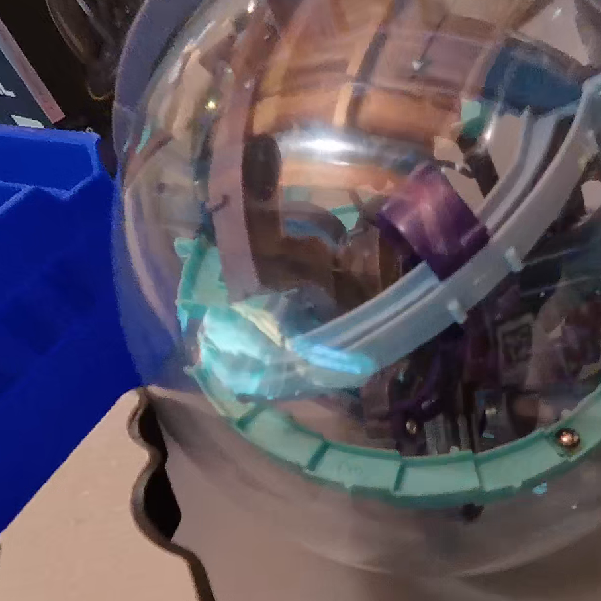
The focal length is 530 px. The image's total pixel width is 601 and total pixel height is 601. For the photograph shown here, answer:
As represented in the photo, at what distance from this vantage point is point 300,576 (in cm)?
18.7

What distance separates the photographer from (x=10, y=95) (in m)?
0.471

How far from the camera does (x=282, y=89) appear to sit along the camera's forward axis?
11.0 centimetres

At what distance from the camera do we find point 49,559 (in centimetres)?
8.3

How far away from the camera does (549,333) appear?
3.63 inches

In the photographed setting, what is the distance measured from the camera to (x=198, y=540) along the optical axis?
215 mm

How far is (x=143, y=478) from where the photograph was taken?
0.324 ft

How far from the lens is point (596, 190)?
0.301 ft

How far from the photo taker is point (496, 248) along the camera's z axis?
0.090 meters
